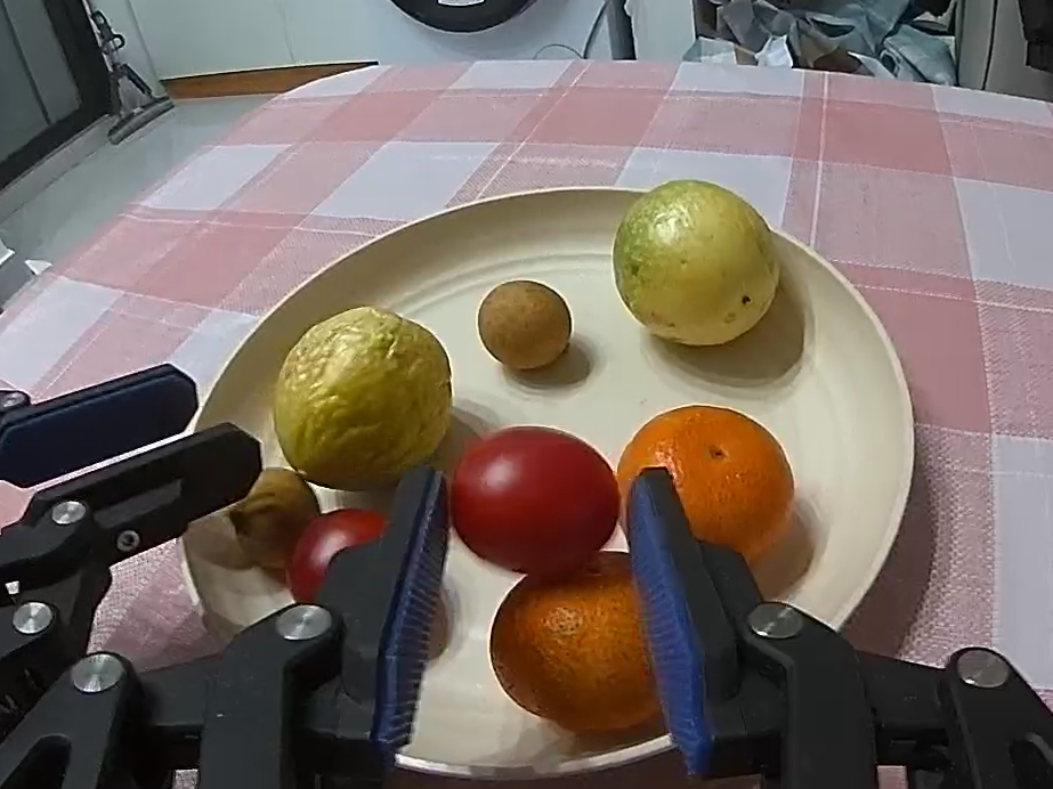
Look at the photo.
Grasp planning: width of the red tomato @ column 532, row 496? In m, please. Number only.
0.028
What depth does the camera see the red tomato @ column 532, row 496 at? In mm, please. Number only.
106
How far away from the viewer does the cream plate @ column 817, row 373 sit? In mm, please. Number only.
186
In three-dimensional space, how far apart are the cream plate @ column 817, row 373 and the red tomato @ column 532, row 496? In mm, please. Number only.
114
